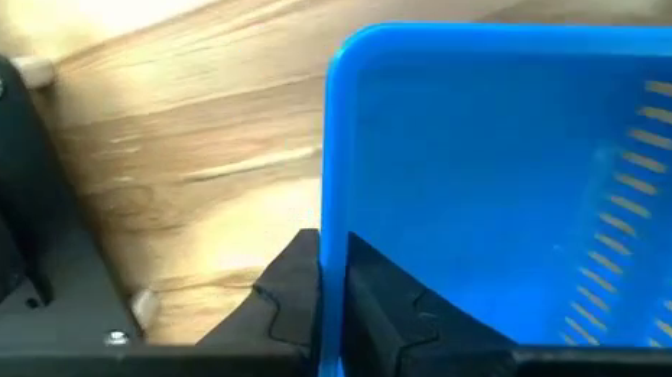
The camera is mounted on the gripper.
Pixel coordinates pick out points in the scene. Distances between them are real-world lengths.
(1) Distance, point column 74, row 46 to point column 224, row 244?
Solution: ~95 mm
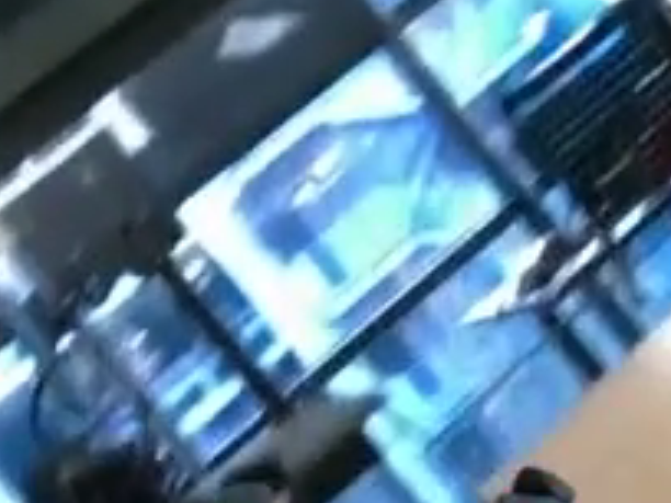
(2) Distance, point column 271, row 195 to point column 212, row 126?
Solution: ~278 mm
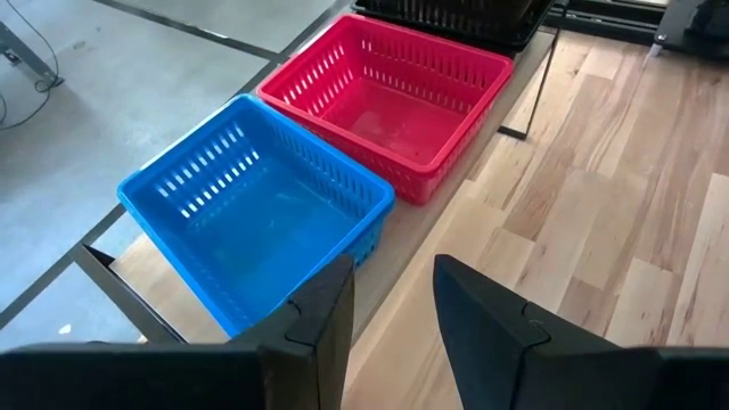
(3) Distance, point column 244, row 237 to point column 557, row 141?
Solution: ~401 mm
